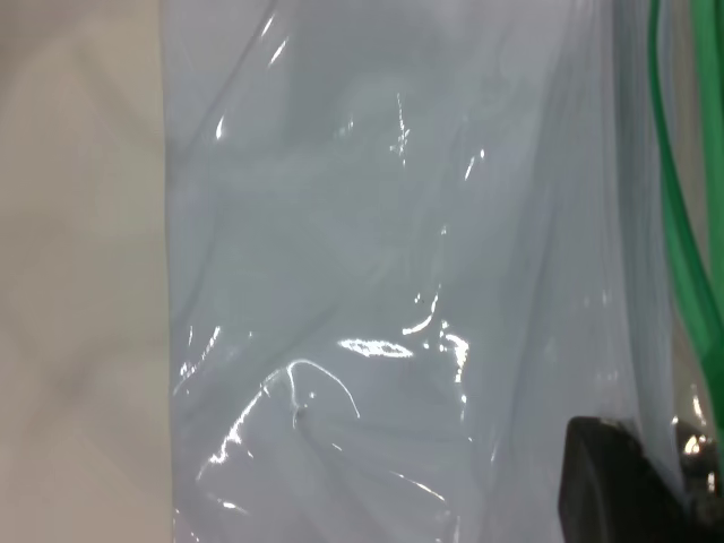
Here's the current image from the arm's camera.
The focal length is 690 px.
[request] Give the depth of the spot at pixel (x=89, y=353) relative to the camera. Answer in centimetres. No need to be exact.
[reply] 30 cm
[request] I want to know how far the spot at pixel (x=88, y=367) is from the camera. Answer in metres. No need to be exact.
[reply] 0.30 m
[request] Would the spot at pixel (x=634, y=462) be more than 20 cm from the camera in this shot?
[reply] No
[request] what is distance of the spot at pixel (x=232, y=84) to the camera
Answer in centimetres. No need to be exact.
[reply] 29 cm
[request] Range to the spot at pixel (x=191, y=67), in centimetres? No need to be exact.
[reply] 31 cm
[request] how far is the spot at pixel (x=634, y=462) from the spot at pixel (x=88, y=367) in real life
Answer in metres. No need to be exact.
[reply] 0.25 m
